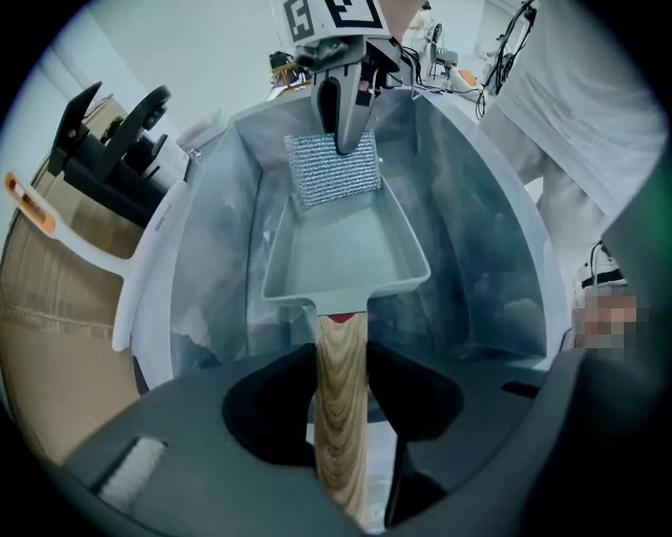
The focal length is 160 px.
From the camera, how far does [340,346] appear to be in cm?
10.3

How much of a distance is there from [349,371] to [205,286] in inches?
7.36

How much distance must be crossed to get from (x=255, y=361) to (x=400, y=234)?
16.2cm

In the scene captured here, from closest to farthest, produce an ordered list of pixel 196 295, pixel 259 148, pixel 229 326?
pixel 196 295 → pixel 229 326 → pixel 259 148

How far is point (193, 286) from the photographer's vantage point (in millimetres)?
143

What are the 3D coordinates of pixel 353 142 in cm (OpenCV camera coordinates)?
(1.9, -14.4, 15.4)

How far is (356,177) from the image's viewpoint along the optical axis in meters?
0.193

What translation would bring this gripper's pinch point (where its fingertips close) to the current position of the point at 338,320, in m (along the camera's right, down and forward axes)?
(-0.007, -0.014, 0.005)

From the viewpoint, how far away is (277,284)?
6.10 inches

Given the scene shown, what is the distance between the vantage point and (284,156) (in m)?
0.303

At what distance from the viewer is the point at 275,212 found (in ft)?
0.924

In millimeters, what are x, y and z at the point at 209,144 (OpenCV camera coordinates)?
(-217, -211, 185)

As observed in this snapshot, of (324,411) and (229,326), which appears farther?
(229,326)

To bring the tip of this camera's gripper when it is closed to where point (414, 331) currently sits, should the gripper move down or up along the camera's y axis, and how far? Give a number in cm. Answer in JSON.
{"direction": "down", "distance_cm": 3.4}

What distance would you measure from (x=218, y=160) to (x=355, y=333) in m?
0.294

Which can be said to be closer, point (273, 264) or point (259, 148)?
point (273, 264)

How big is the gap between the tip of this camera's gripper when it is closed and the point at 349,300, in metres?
0.030

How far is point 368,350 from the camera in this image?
0.314 feet

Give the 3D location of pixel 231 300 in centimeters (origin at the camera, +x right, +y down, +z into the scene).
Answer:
(-15.5, 4.9, 20.6)

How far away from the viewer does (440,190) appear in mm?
215

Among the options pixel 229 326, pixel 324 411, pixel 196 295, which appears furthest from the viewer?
pixel 229 326

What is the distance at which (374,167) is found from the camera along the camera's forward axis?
7.61 inches

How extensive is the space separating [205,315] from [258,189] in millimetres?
275

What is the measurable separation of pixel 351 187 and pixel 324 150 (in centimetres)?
5.8

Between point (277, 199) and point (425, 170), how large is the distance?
28.9cm

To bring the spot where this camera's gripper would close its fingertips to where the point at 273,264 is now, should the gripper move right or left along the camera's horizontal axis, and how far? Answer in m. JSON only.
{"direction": "left", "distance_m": 0.073}
